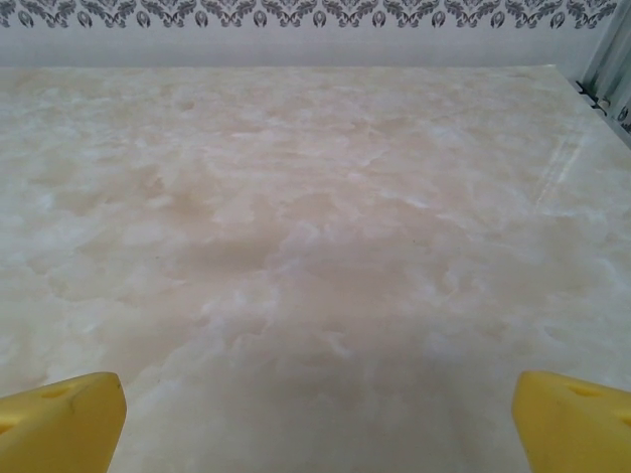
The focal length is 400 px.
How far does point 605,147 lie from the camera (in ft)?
1.043

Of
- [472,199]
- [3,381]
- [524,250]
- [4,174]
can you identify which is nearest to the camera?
[3,381]

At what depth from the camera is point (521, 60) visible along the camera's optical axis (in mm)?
425

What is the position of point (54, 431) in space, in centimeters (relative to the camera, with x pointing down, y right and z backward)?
(3.5, -4.7, -7.0)

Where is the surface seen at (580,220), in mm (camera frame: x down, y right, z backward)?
(-10, 175, -259)

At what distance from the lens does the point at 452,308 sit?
0.698ft

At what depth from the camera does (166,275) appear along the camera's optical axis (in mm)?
230

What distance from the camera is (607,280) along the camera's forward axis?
0.225 m

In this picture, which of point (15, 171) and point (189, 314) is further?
point (15, 171)

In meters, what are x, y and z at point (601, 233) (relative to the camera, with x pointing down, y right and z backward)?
(-0.002, 0.183, -0.250)

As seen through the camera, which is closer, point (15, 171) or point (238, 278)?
point (238, 278)

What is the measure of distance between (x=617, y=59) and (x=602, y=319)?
33.7 centimetres

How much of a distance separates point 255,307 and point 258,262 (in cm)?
3.2

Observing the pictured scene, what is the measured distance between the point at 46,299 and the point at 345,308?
0.165 metres

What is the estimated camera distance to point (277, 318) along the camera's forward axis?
0.209 metres

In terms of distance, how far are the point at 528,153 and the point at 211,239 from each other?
0.825 feet

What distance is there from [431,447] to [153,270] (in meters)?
0.174

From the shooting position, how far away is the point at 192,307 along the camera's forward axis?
21.4cm

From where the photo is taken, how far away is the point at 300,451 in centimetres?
16.4

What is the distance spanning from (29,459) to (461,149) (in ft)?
1.041

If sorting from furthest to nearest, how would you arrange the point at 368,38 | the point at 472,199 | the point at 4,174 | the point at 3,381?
1. the point at 368,38
2. the point at 4,174
3. the point at 472,199
4. the point at 3,381

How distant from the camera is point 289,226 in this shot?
0.256 meters
